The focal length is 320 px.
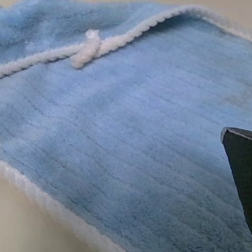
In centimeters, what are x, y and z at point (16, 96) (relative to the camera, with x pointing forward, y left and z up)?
(19.6, 6.9, 1.9)

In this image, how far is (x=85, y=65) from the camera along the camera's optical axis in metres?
0.23

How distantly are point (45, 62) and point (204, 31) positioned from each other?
142 millimetres

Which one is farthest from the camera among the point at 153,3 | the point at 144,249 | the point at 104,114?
the point at 153,3

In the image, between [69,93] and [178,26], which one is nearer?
[69,93]

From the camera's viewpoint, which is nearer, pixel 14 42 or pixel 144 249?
pixel 144 249

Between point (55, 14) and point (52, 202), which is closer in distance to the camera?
point (52, 202)

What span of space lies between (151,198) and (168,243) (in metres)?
0.02

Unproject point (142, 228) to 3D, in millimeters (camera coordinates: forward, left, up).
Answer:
(146, -7, -46)

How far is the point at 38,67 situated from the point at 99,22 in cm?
6.6

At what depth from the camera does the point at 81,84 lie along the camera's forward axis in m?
0.21

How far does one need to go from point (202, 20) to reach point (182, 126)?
0.14 metres

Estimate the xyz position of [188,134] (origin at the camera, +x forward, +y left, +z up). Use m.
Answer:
(0.190, -0.035, -0.005)

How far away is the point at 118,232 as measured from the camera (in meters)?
0.14

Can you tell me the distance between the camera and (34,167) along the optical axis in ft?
0.53

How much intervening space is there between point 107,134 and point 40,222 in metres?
0.06

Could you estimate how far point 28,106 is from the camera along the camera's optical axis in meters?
0.19

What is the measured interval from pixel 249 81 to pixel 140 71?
77mm

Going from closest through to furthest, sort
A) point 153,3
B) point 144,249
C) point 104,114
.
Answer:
point 144,249, point 104,114, point 153,3

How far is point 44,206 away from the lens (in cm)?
14.8

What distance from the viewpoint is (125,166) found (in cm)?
16.8

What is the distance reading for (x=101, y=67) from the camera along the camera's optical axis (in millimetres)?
229

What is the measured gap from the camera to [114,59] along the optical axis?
23.9 cm
